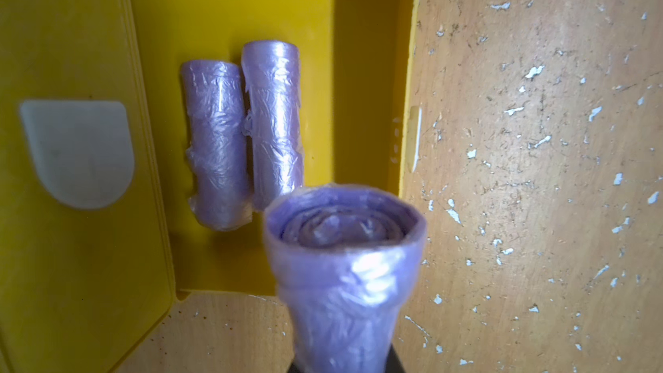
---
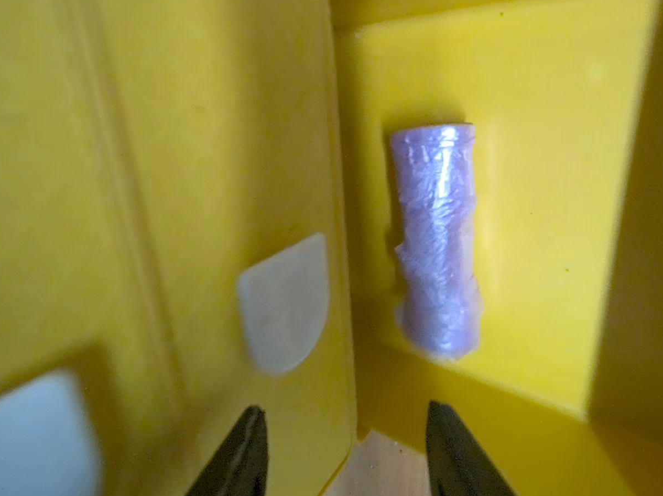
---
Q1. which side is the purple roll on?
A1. right

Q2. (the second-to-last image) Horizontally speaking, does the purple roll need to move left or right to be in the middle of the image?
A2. right

